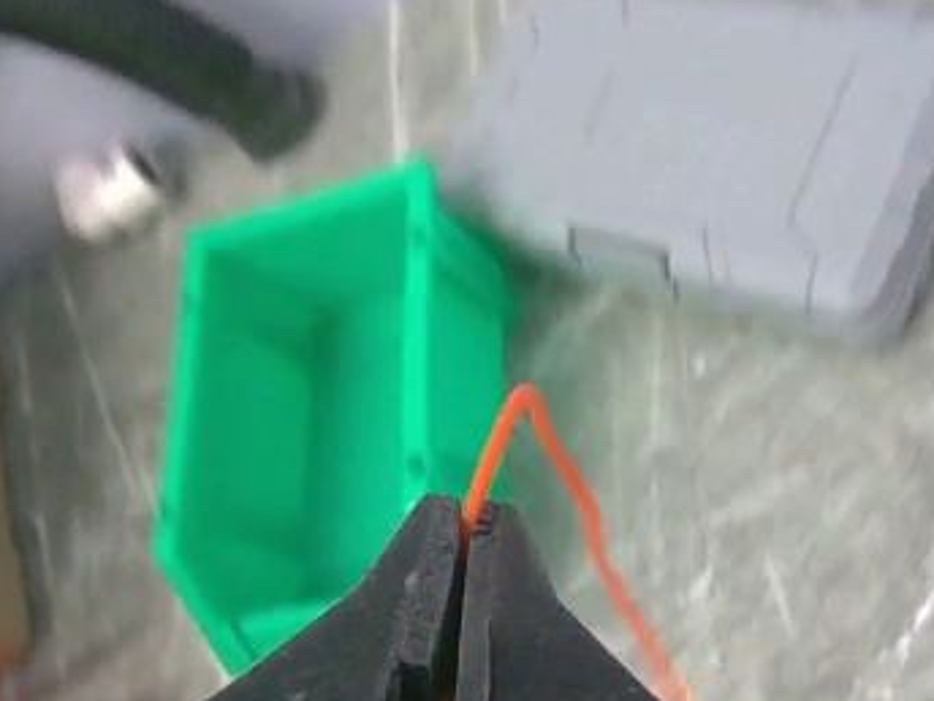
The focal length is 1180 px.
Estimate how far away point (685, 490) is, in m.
0.440
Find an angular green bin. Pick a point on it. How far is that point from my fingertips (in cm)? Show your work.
Where the fingertips would meet: pixel (467, 523), depth ≈ 14.9 cm
Angular green bin: pixel (343, 297), depth ≈ 53.0 cm
Forward = object depth - fingertip depth = 53.0 - 14.9 = 38.1 cm
Right of the fingertips ≈ -7.0 cm
Down from the fingertips ≈ -5.4 cm
Straight-line distance = sqrt(forward^2 + right^2 + down^2) = sqrt(38.1^2 + (-7.0)^2 + (-5.4)^2) = 39.1 cm
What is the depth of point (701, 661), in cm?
41.5
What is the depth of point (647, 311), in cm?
47.5
